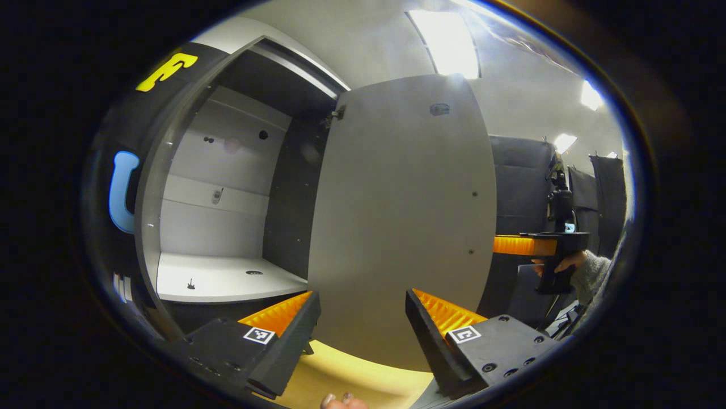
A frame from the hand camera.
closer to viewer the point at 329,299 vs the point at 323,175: point at 329,299
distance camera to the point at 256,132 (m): 0.498
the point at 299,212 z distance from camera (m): 0.454
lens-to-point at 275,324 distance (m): 0.084
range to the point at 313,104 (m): 0.494
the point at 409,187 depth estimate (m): 0.307
